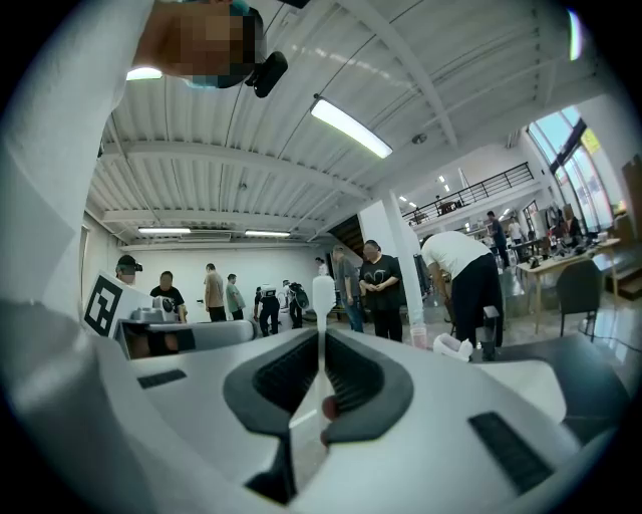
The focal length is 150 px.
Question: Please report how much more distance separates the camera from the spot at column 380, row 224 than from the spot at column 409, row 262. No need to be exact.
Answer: 0.8m.

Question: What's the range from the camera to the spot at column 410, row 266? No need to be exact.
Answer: 2.4m.

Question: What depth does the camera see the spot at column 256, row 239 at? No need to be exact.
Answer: 4.3m.

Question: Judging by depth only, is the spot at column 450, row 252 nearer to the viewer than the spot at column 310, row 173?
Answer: Yep.

